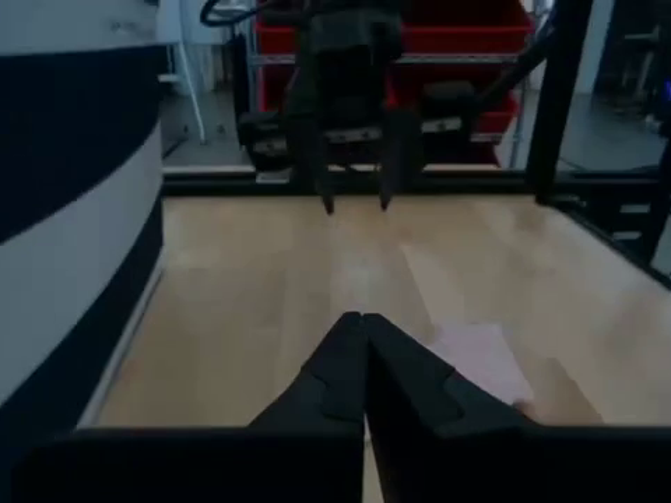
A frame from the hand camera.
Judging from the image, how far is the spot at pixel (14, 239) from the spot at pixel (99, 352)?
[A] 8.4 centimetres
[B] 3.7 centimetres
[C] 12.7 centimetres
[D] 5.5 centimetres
[C] 12.7 centimetres
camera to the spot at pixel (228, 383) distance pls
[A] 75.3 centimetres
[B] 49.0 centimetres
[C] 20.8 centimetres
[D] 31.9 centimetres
[D] 31.9 centimetres
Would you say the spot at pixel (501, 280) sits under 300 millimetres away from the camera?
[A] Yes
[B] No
[B] No
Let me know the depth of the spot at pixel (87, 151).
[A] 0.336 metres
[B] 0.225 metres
[B] 0.225 metres
